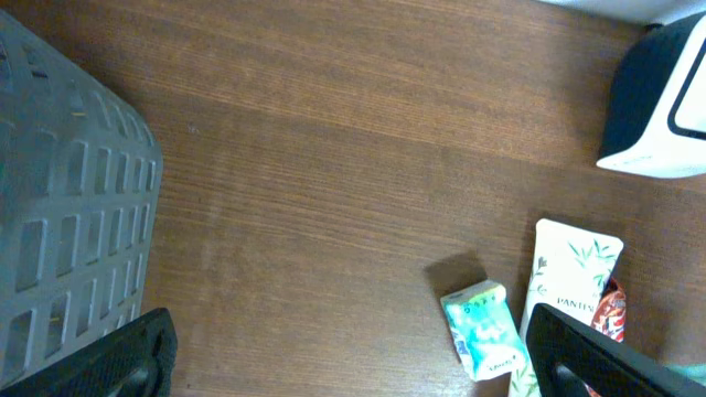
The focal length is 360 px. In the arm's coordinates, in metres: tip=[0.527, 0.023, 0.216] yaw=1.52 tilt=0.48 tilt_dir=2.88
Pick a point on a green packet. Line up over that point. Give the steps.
Green packet: at (491, 349)
Going straight down, the gripper lands at: (326, 239)
Gap right in the picture ≈ 0.137 m
Gap up in the picture ≈ -0.089 m
Picture right, in the arm's axes = (cos(yaw), sin(yaw)) = (cos(1.52), sin(1.52)) = (0.051, 0.999)
Picture up, in the arm's axes = (-sin(yaw), cos(yaw)) = (-0.999, 0.051)
Move = gap right * picture right + gap up * picture up = 0.137 * (0.051, 0.999) + (-0.089) * (-0.999, 0.051) = (0.096, 0.132) m
New position = tip + move = (0.527, 0.023) + (0.096, 0.132) = (0.623, 0.155) m
Length of the move = sqrt(0.096^2 + 0.132^2) = 0.163 m
Already lined up (within 0.02 m)? 0.163 >= 0.02, so no
